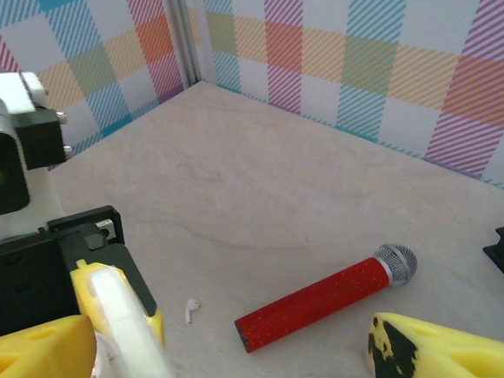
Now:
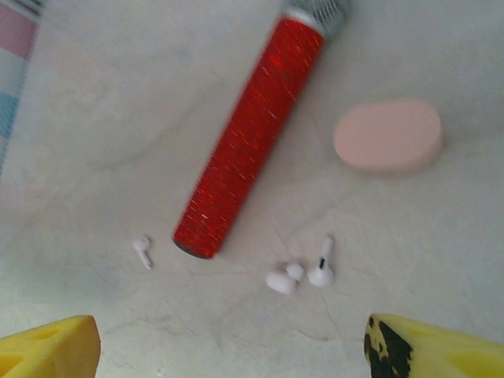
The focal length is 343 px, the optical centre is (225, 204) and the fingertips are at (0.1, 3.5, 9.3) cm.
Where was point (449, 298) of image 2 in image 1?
out of view
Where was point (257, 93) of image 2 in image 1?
[338, 284]
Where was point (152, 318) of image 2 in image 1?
[169, 359]
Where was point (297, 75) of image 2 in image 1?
[363, 291]
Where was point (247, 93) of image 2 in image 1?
[331, 279]
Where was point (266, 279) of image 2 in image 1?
out of view
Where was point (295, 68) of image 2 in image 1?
[365, 287]
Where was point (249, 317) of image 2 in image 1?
out of view
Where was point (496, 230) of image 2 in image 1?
out of view
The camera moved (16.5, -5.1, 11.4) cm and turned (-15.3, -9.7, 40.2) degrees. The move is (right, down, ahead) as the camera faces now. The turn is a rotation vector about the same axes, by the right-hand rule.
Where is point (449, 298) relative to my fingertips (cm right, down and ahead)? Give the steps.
In image 1: out of view, so can't triangulate
Estimated depth ≈ 18.5 cm
Right of the camera ≈ 12.3 cm
Down from the camera ≈ 5.1 cm
Offset = (right, down, depth) - fingertips = (12.3, 5.1, 18.5) - (0.1, 3.5, 9.3) = (12.2, 1.6, 9.2) cm
Between the fingers? no
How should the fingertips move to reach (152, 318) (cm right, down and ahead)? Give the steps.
In image 1: (169, 359)
Lens distortion: small
With the camera's turn undone = (169, 359) rotated by (15.3, 9.7, -40.2) degrees = (301, 246)
Parallax in x = 301 - 152 = 149 px
Pixels from centre = 301 - 225 = 76 px
Depth = (focal length × move right - pixels from centre × move ahead) / parallax = (343 × 16.5 - 76 × 11.4) / 149 = (5659.5 - 866.4) / 149 = 4793.1 / 149 = 32.2 cm
Right of the camera = (x - centre x) × depth / focal length = (152 - 225) × 32.2 / 343 = -6.9 cm
Down from the camera = (y - centre y) × depth / focal length = (318 - 204) × 32.2 / 343 = 10.7 cm
Offset = (right, down, depth) - fingertips = (-6.9, 10.7, 32.2) - (0.1, 3.5, 9.3) = (-7.0, 7.2, 22.9) cm
Between the fingers? no
